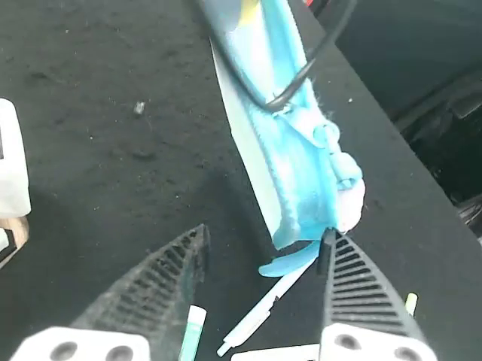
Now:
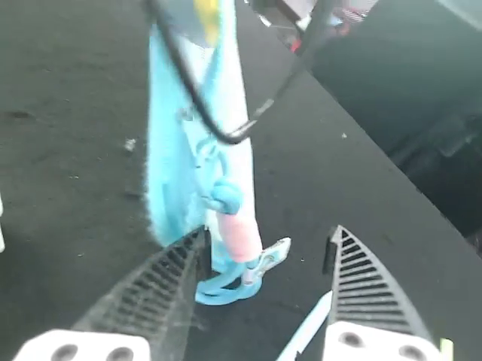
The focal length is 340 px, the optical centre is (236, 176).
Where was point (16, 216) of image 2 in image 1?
[42, 173]
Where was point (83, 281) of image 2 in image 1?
[101, 231]
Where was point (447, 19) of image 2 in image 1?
out of view
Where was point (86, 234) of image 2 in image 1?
[103, 190]
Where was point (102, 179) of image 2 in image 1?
[116, 140]
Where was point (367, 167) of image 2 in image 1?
[369, 133]
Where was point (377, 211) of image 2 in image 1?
[373, 177]
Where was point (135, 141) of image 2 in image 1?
[143, 104]
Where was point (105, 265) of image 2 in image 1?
[120, 218]
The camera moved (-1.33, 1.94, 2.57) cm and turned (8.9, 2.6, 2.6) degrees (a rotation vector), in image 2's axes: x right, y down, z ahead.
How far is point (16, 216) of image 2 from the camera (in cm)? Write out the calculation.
Match in image 1: (42, 173)
Lens distortion: small
Corrected for the turn = (42, 173) rotated by (-8.9, -2.6, -2.6) degrees = (20, 236)
Parallax in y = 236 - 216 = 20 px
Pixels from centre = 236 - 176 = 60 px
Depth = (focal length × move down - pixels from centre × move ahead) / parallax = (340 × 1.94 - 60 × 2.57) / 20 = (659.6 - 154.2) / 20 = 505.4 / 20 = 25.3 cm
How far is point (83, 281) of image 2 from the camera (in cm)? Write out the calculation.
Match in image 1: (101, 231)
Lens distortion: small
Corrected for the turn = (101, 231) rotated by (-8.9, -2.6, -2.6) degrees = (81, 296)
Parallax in y = 296 - 281 = 15 px
Pixels from centre = 296 - 176 = 120 px
Depth = (focal length × move down - pixels from centre × move ahead) / parallax = (340 × 1.94 - 120 × 2.57) / 15 = (659.6 - 308.4) / 15 = 351.2 / 15 = 23.4 cm
